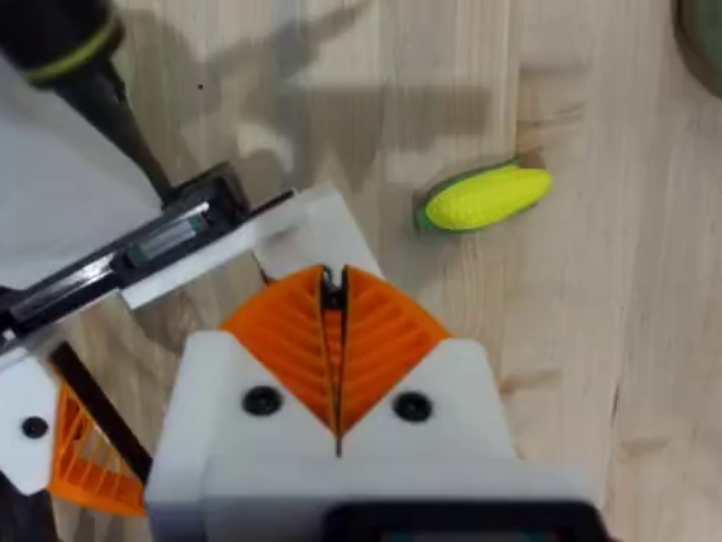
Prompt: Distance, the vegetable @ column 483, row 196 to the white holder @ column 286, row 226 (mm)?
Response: 193 millimetres.

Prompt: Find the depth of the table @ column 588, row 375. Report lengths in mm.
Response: 430 millimetres.

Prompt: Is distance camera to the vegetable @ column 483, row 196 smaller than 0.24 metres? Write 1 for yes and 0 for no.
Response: 0

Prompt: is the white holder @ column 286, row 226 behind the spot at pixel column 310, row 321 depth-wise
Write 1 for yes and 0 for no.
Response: 1

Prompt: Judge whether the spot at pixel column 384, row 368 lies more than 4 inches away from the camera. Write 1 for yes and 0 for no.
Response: 1

